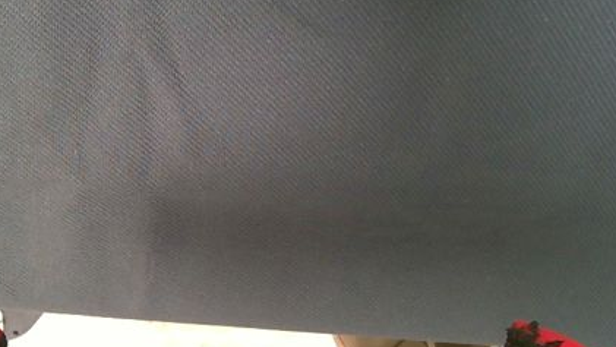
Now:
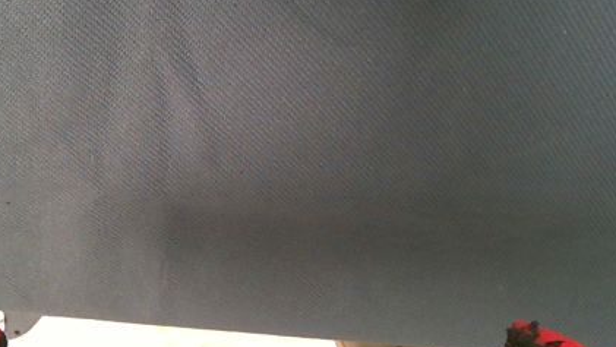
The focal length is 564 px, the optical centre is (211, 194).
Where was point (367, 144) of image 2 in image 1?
[351, 134]
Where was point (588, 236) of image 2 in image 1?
[576, 225]
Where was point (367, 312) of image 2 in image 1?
[356, 305]
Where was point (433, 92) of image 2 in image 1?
[416, 82]
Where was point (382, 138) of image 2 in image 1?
[366, 128]
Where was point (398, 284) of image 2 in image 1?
[386, 276]
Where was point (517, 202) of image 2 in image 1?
[503, 192]
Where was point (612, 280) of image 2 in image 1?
[601, 269]
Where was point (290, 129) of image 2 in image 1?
[273, 120]
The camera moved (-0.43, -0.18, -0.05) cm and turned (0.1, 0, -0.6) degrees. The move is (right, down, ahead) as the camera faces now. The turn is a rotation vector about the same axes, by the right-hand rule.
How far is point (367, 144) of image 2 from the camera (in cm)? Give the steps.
Same point in image 1: (351, 134)
Lens distortion: small
Without the rotation = (351, 134) rotated by (-0.1, 0, 0.6) degrees = (352, 136)
Parallax in x = 352 - 367 = -15 px
Pixels from centre = 352 - 211 = 141 px
Depth = (focal length * move right - pixels from centre * move ahead) / parallax = (564 * (-0.43) - 141 * (-0.05)) / (-15) = (-242.52 - (-7.05)) / (-15) = -235.47 / (-15) = 15.7 cm
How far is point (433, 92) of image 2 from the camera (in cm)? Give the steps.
Same point in image 1: (416, 82)
Lens distortion: small
Without the rotation = (416, 82) rotated by (-0.1, 0, 0.6) degrees = (417, 85)
Parallax in x = 417 - 433 = -16 px
Pixels from centre = 417 - 211 = 206 px
Depth = (focal length * move right - pixels from centre * move ahead) / parallax = (564 * (-0.43) - 206 * (-0.05)) / (-16) = (-242.52 - (-10.3)) / (-16) = -232.22 / (-16) = 14.5 cm
